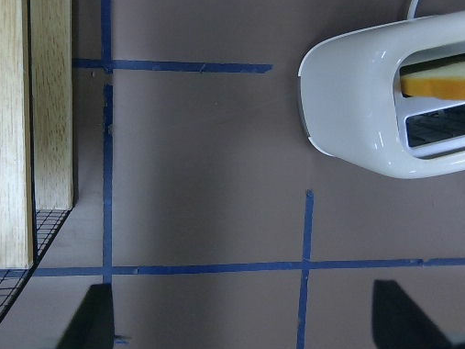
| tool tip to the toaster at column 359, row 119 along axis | 0.198m. |
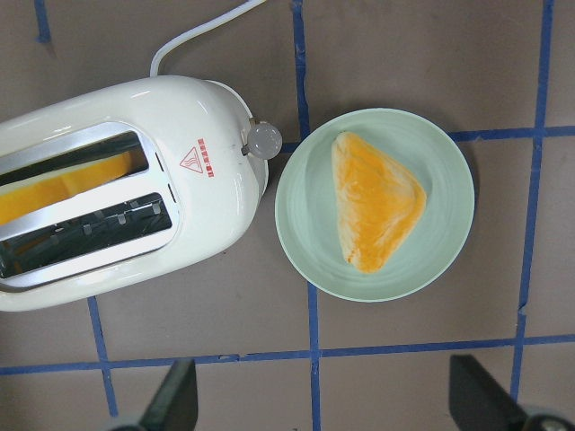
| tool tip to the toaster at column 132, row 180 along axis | 0.120m. |
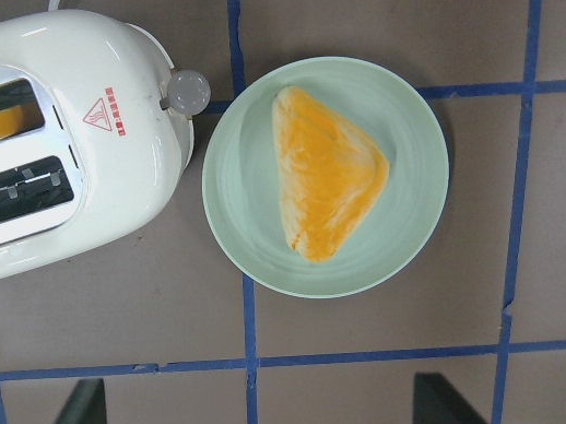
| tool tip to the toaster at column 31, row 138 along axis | 0.115m. |
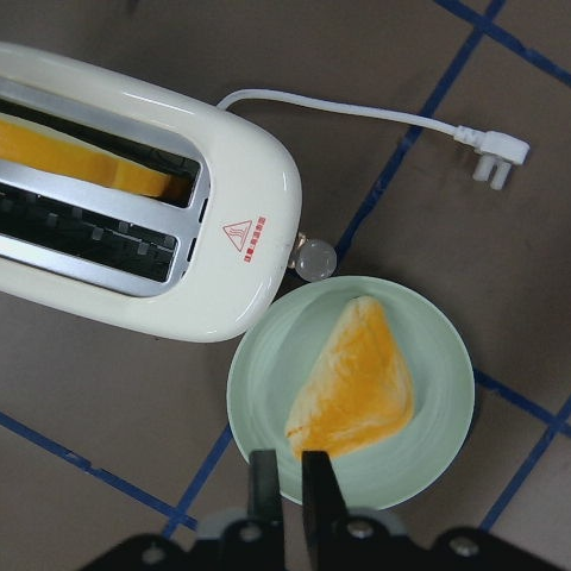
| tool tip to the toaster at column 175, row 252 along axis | 0.142m. |
